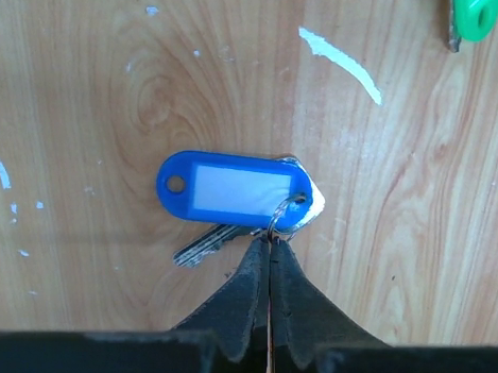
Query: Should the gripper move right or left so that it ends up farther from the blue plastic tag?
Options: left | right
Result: right
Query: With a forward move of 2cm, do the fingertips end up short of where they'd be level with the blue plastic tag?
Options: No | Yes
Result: No
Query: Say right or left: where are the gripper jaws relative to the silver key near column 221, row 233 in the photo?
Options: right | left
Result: right
